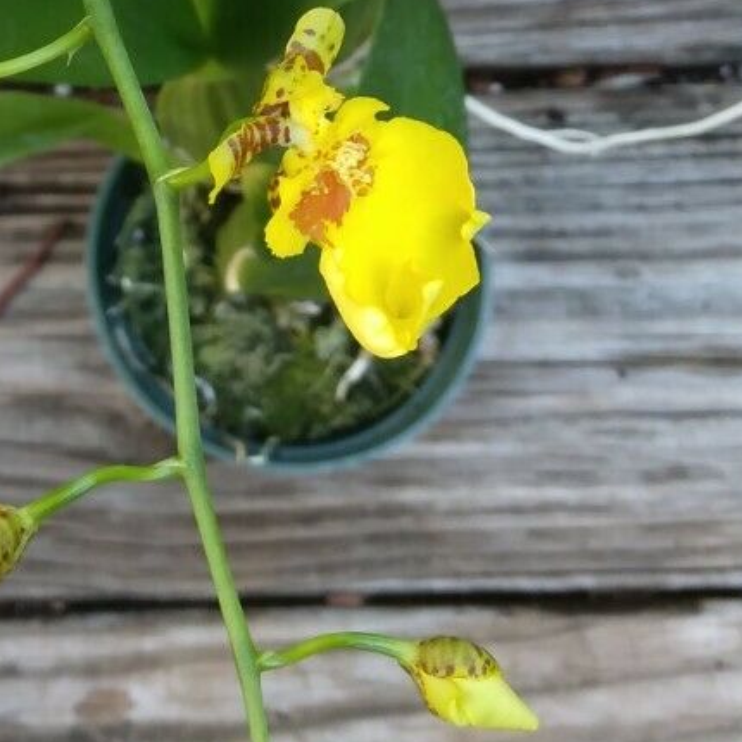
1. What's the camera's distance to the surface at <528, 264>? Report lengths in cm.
87.7 cm
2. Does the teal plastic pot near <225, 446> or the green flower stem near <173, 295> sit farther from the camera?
the teal plastic pot
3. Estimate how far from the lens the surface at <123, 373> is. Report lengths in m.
0.851 m
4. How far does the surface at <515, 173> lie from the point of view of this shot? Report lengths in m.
0.882 m
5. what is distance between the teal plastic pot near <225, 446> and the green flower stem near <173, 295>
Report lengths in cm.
30.3 cm
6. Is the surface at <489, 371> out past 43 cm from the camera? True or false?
true
